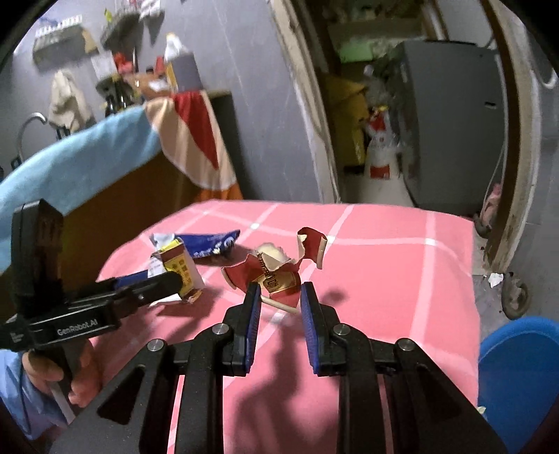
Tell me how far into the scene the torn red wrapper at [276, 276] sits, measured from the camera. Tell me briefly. Estimated at 4.8 inches.
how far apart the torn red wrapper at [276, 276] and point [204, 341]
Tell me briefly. About 2.4 inches, straight-line.
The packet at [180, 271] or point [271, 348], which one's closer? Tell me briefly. Point [271, 348] is nearer.
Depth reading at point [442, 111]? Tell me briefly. Roughly 22.5 inches from the viewpoint.
